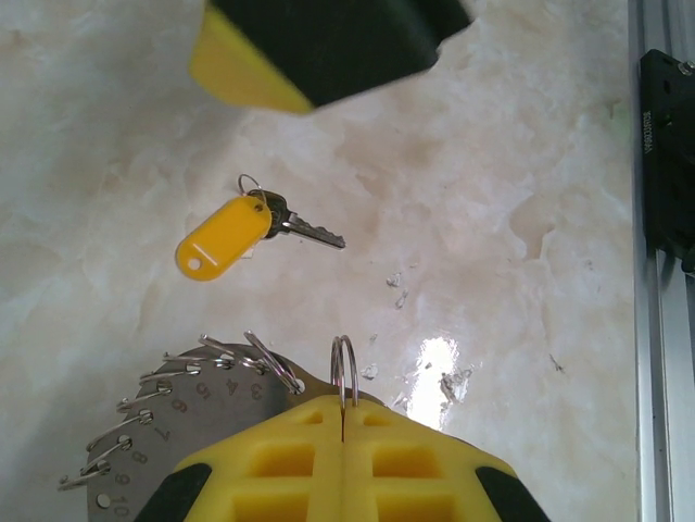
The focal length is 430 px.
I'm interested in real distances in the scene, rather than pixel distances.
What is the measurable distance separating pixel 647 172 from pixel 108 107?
13.37 inches

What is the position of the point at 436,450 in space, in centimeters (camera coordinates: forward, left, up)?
(6.9, -1.6, -3.0)

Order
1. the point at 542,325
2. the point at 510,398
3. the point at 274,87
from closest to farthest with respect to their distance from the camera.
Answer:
the point at 274,87 → the point at 510,398 → the point at 542,325

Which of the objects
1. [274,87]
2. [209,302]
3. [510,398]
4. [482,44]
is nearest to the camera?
[274,87]

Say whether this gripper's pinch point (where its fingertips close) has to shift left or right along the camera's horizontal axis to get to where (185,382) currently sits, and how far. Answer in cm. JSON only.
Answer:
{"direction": "left", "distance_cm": 4.3}

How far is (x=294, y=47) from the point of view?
101mm

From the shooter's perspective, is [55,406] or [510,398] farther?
[510,398]

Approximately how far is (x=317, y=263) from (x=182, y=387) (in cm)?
9.8

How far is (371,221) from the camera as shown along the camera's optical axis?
22.1 centimetres

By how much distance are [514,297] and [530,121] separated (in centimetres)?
13.5

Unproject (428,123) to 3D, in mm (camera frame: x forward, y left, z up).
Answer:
(260, -54, 86)

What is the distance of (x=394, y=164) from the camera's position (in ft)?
0.787

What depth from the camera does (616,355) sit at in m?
0.230

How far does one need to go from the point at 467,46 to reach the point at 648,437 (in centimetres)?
26.7

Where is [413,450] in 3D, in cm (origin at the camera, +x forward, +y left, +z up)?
(7.2, -1.2, -3.1)

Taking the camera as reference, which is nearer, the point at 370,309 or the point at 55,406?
the point at 55,406

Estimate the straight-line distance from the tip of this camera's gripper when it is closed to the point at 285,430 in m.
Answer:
0.022

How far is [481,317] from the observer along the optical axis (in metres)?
0.217

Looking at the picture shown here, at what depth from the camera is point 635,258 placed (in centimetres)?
26.4

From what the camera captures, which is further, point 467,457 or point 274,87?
point 274,87

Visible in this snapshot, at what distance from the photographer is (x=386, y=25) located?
0.098 m

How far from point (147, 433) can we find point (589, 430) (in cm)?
20.1

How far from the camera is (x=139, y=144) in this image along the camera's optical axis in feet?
0.663

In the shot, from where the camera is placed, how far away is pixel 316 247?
206 millimetres

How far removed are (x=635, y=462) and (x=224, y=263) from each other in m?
0.221

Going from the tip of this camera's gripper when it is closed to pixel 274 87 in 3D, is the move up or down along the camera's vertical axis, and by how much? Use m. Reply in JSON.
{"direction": "up", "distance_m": 0.080}

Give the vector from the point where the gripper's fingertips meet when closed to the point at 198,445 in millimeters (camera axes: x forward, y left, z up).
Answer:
(23, 40, -15)
